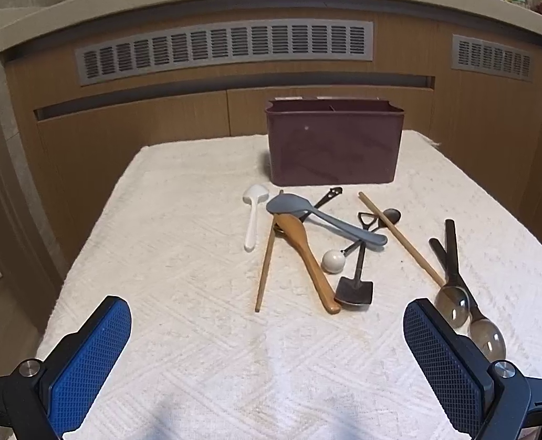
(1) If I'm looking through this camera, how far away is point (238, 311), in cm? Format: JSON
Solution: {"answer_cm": 26.7}
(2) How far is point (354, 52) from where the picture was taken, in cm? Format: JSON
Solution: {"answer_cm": 55.4}
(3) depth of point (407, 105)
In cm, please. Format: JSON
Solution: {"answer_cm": 61.9}
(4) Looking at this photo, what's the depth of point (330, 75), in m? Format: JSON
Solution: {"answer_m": 0.585}
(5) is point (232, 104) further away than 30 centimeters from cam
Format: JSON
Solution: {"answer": true}
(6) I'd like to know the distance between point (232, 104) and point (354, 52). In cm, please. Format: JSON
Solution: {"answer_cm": 26.2}
